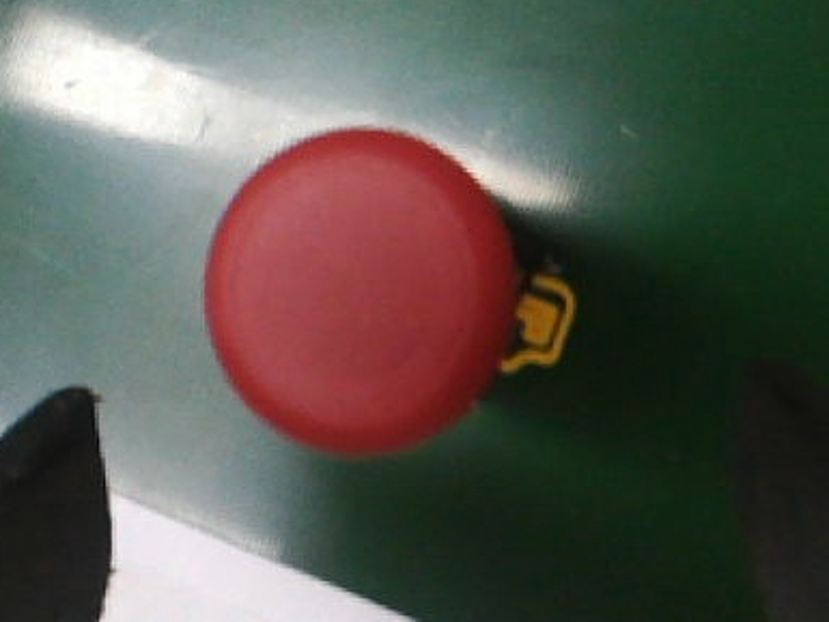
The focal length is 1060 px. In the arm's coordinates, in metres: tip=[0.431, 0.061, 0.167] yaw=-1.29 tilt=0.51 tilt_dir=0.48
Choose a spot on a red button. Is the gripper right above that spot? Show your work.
Red button: at (360, 274)
Where the gripper would land: (439, 456)
Error right in the image ≈ -0.008 m
Error up in the image ≈ 0.021 m
Image right, in the arm's axes = (cos(yaw), sin(yaw)) = (cos(-1.29), sin(-1.29)) = (0.277, -0.961)
Image up, in the arm's axes = (-sin(yaw), cos(yaw)) = (0.961, 0.277)
Move = error right · image right + error up · image up = -0.008 · (0.277, -0.961) + 0.021 · (0.961, 0.277) = (0.018, 0.014) m
Target = tip + move = (0.431, 0.061) + (0.018, 0.014) = (0.449, 0.075) m
Distance to move = √(0.018² + 0.014²) = 0.023 m
Lined up (within 0.02 m)? 0.023 ≥ 0.02, so no
